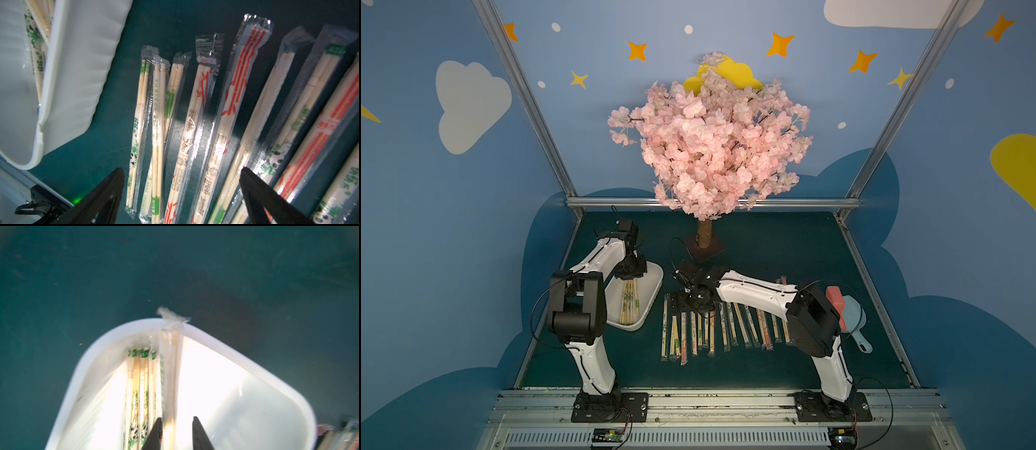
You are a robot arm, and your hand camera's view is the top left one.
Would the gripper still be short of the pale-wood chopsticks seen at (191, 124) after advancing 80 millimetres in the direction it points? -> No.
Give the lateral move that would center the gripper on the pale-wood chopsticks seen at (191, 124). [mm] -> Right: 12 millimetres.
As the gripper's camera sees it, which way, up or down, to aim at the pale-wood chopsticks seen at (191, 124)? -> Up.
